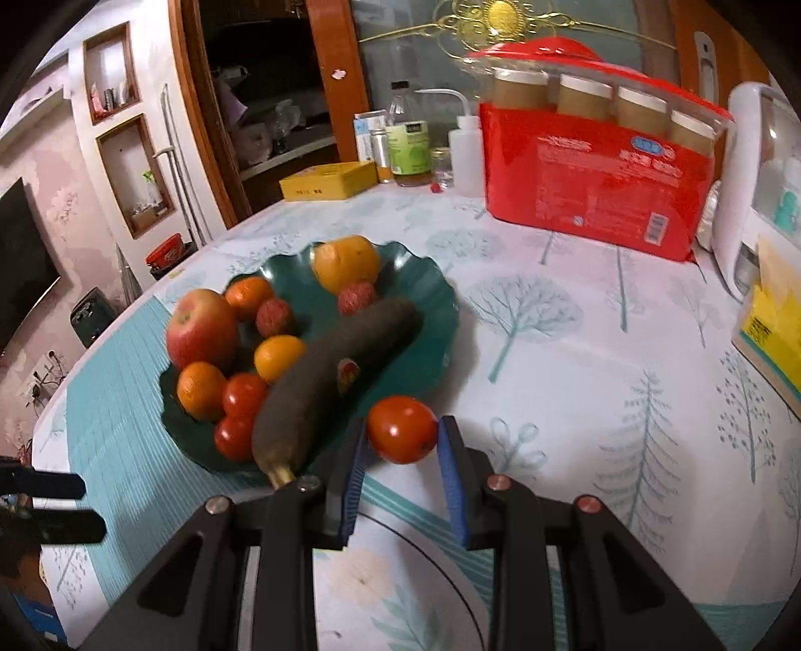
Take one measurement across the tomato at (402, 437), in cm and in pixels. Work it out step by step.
True span ≈ 2.7 cm
Opposite edges: (402, 395), (402, 464)
Span in the image = 464 − 395 = 69 px
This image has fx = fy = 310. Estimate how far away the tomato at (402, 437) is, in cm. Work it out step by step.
Distance from the camera = focal length × true span ÷ span in the image = 310 × 2.7 ÷ 69 = 12.1 cm
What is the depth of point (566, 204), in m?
0.28
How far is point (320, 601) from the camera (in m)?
0.10
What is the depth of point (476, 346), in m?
0.21
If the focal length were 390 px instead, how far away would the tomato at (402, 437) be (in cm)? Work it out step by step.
Distance from the camera = focal length × true span ÷ span in the image = 390 × 2.7 ÷ 69 = 15.3 cm
